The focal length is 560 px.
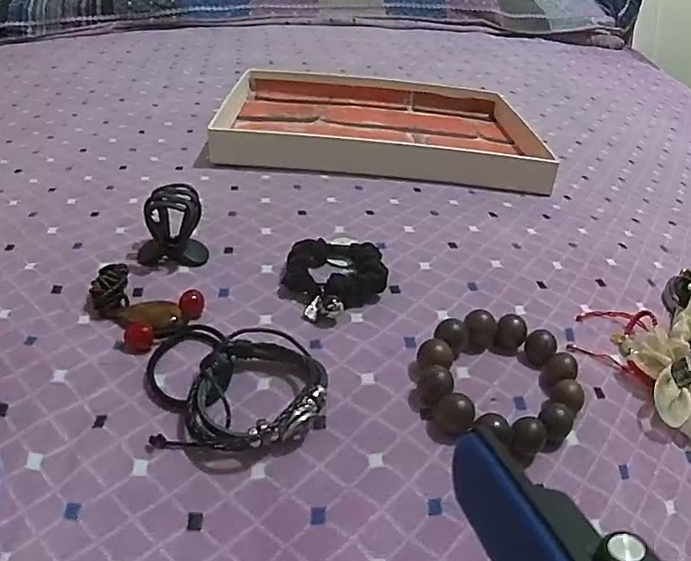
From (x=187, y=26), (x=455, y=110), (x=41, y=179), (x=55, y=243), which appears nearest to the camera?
(x=55, y=243)

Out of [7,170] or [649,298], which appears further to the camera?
[7,170]

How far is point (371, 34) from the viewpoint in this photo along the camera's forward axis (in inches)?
44.96

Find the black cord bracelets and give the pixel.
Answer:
(240, 389)

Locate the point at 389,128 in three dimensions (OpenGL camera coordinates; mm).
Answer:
(54, 171, -617)

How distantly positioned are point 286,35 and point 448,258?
2.840 ft

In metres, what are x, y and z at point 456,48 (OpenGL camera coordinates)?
(0.257, 0.487, -1.107)

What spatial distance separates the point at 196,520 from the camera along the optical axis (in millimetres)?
213

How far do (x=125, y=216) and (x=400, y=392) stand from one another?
0.251 m

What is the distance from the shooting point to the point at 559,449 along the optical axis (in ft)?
0.853

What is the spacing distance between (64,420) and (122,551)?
0.076 metres

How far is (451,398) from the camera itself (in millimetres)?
259

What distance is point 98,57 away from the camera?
0.902m

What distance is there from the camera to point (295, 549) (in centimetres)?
20.9

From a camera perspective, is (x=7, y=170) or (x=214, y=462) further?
(x=7, y=170)

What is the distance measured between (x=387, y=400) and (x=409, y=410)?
13 mm

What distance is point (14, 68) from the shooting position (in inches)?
31.90

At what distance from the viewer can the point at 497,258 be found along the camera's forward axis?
393mm
